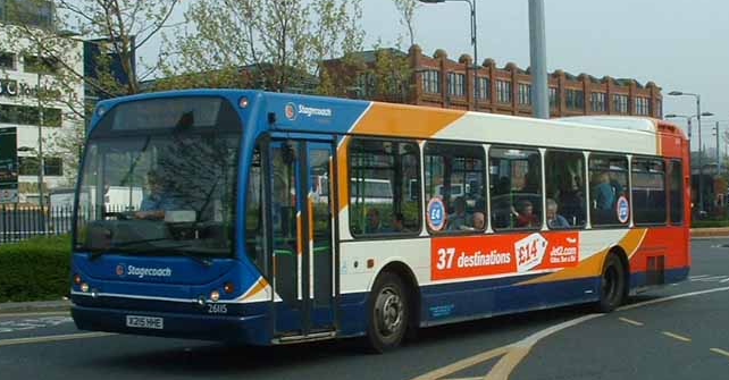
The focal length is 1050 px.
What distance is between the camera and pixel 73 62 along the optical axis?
24.1 meters

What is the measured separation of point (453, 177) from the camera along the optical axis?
512 inches

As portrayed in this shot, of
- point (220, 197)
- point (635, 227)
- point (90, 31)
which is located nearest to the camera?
point (220, 197)

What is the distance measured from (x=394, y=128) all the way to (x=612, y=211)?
19.1ft

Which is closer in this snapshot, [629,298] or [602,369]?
[602,369]

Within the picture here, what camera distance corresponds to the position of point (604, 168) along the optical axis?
16430 mm

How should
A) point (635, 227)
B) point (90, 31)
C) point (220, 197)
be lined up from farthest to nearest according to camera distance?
point (90, 31), point (635, 227), point (220, 197)

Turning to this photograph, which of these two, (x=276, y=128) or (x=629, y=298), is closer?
(x=276, y=128)

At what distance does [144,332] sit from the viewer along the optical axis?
33.7 feet

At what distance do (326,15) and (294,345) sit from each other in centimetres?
1387

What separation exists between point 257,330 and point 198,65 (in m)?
15.6

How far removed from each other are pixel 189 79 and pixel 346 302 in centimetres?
1402

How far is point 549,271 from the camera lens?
48.6 feet

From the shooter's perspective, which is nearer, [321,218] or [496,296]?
[321,218]

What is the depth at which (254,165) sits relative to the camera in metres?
10.2

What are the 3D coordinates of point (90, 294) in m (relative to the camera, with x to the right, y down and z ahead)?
(-2.79, 1.06, 10.63)

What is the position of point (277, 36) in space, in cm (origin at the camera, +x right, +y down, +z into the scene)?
(-208, -367, 2506)

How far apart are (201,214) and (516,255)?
5447 mm

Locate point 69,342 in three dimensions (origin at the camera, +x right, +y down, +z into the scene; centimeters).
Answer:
(-365, 189, 1296)

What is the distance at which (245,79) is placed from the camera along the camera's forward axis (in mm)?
25262

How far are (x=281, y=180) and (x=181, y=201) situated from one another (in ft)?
3.31

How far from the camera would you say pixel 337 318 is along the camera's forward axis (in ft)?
36.1

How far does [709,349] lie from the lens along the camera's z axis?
1207cm
